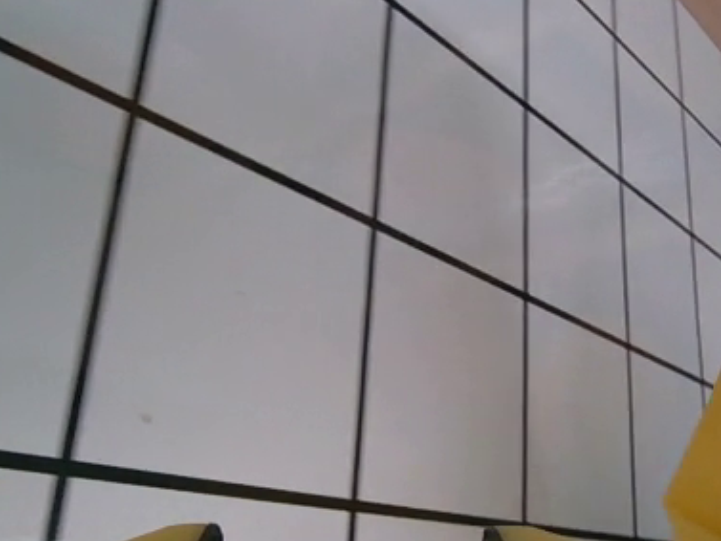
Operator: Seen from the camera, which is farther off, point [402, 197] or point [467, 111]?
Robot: point [467, 111]
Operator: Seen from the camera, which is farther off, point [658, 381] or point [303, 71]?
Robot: point [658, 381]
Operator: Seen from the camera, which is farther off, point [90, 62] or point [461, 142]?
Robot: point [461, 142]
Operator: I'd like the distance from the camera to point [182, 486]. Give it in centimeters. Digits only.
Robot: 20.2
